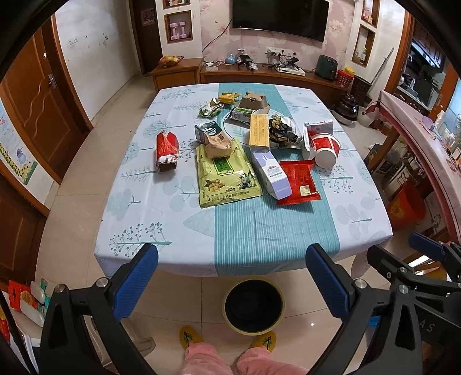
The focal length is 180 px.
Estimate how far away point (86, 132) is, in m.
1.572
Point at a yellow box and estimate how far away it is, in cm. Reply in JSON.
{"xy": [259, 130], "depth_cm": 35.4}
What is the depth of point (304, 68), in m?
1.658
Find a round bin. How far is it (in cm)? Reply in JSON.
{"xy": [253, 306], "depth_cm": 72.3}
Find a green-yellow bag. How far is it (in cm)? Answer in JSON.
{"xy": [225, 176], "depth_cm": 32.4}
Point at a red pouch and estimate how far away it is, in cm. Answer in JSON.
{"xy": [300, 182], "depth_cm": 32.3}
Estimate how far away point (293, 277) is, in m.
0.817
